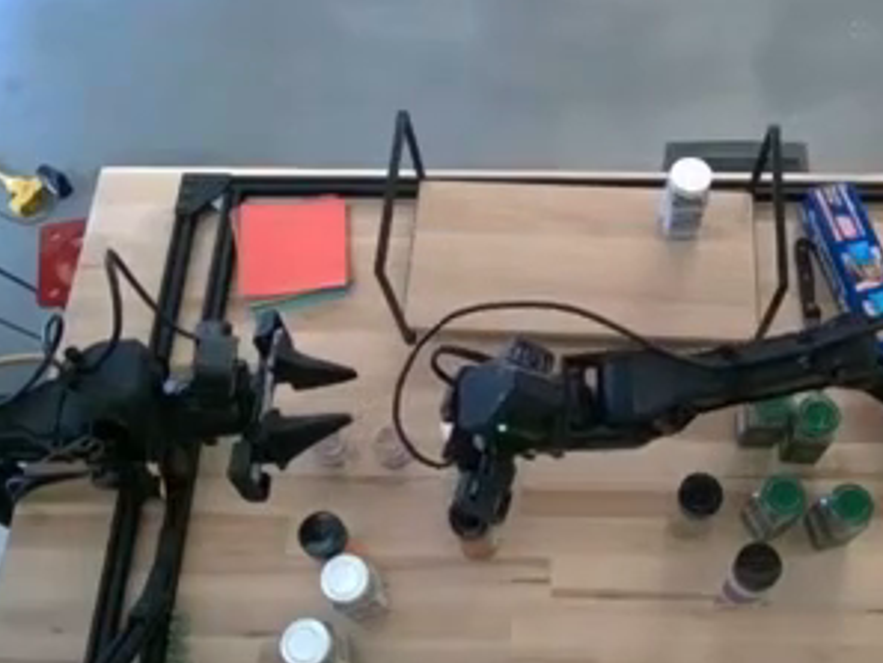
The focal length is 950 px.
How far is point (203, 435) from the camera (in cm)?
86.4
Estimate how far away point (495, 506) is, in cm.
87.5
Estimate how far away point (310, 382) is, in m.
0.90
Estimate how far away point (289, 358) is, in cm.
87.9
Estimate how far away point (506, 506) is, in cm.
88.4
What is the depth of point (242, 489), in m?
0.81
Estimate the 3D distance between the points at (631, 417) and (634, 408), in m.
0.008
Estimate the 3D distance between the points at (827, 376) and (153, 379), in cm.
56.1
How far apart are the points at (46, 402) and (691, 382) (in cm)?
58.4
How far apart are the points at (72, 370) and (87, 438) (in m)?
0.08
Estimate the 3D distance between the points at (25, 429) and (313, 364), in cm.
26.2
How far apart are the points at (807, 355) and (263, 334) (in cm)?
49.3
